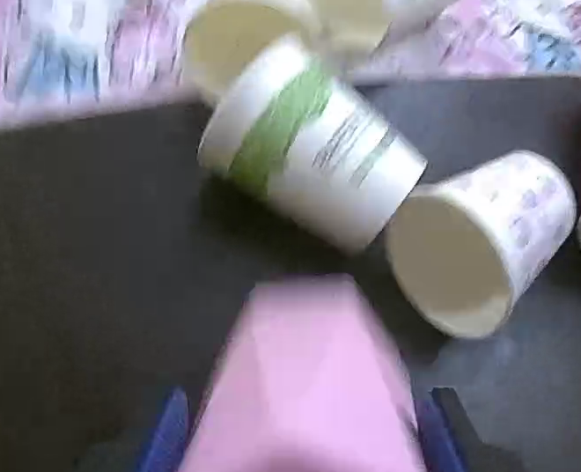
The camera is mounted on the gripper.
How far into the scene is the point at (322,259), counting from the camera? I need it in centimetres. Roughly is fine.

26 centimetres

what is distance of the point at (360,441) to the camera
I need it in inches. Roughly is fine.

4 inches

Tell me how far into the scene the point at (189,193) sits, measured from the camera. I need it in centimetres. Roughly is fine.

26 centimetres

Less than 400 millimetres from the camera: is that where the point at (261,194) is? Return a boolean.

true

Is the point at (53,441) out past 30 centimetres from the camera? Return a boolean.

false

